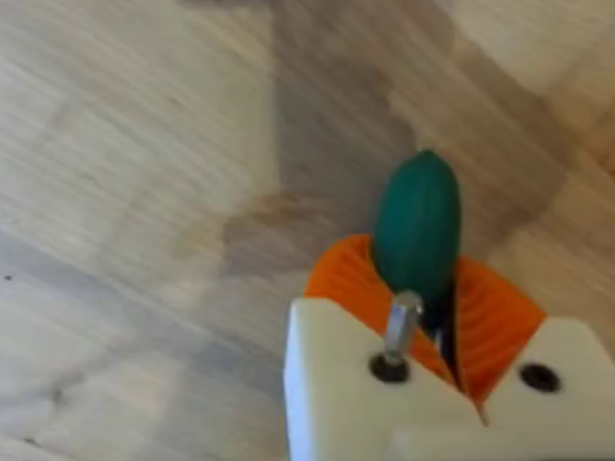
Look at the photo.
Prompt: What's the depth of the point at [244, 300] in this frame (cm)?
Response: 21cm

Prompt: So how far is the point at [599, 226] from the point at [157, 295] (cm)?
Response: 18cm

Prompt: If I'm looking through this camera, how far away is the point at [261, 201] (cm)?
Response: 19cm

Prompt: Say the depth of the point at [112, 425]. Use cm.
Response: 22cm

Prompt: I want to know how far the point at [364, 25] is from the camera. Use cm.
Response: 17cm

